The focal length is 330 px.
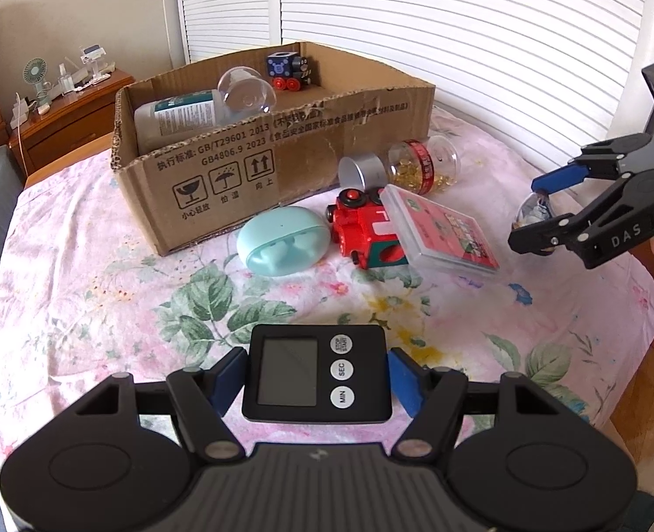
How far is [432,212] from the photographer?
19.3 cm

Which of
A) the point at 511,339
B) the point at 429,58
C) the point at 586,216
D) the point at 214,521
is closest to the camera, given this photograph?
the point at 214,521

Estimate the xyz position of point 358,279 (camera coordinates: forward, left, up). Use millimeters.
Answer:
(203, -19, -8)

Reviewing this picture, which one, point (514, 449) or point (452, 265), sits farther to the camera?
point (452, 265)

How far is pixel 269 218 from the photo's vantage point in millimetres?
208

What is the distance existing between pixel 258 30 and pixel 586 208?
96.0 cm

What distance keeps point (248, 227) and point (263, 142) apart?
5.6cm

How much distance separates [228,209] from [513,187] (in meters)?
0.265

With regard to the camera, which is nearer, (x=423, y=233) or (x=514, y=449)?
(x=514, y=449)

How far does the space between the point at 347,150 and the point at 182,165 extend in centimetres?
12.2

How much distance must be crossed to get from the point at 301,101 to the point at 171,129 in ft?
0.548

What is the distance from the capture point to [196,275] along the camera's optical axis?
7.97 inches

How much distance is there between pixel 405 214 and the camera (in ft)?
0.570

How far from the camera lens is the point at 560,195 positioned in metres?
0.279

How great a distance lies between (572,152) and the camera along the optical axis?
37.4 cm

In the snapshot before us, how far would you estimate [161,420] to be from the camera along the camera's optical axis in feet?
0.447

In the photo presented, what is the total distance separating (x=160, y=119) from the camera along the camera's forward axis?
245 millimetres

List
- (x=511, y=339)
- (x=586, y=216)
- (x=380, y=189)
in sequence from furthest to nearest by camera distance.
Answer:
(x=380, y=189)
(x=511, y=339)
(x=586, y=216)

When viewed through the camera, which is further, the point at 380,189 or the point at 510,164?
the point at 510,164

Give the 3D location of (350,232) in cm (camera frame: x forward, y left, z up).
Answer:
(20.1, -1.4, 2.1)

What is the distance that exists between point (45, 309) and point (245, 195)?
0.181 meters

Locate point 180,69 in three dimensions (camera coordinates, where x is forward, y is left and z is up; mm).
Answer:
(319, 178, 245)

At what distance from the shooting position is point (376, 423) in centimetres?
13.3
